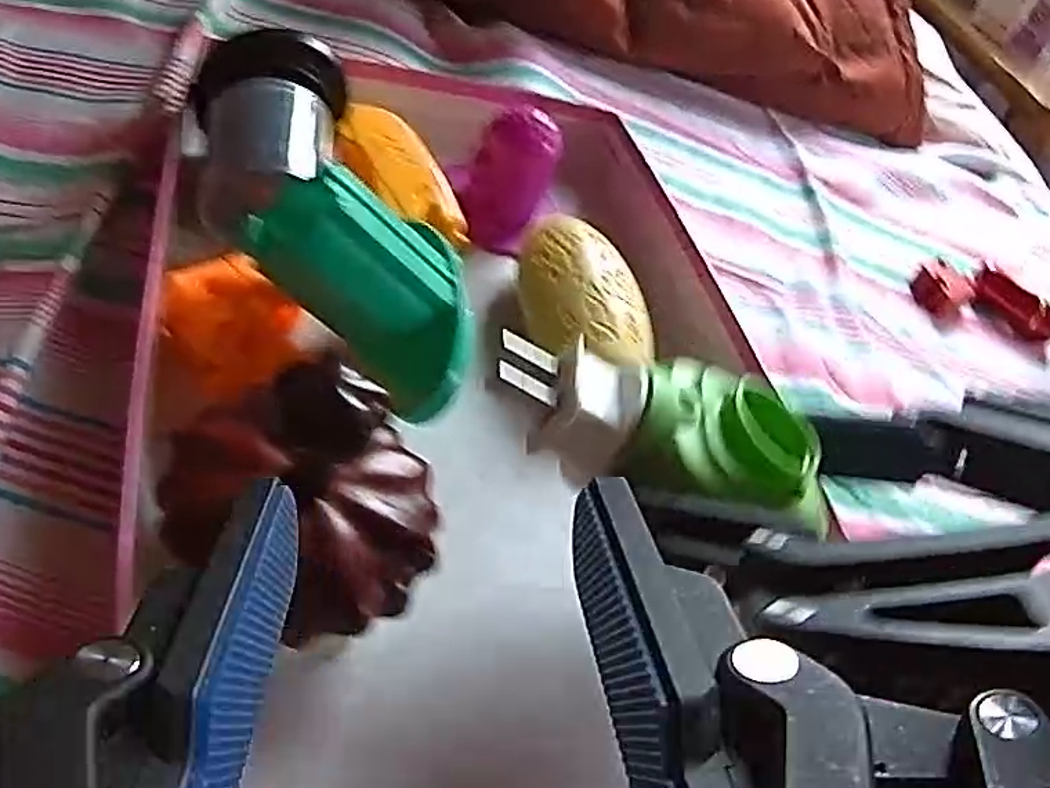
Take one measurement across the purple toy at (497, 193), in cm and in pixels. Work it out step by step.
Actual span ≈ 5.6 cm
Edge pixels: (472, 240), (544, 112)
Span in the image = sqrt((544 - 472)^2 + (240 - 112)^2) = 147 px
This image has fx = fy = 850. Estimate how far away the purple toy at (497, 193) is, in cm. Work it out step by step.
Depth = focal length * actual span / span in the image = 850 * 5.6 / 147 = 32.4 cm
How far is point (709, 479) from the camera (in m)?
0.171
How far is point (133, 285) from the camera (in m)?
0.253
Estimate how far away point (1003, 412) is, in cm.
18.4
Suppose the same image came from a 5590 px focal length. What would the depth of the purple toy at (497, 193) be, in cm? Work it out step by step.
Depth = focal length * actual span / span in the image = 5590 * 5.6 / 147 = 213.0 cm
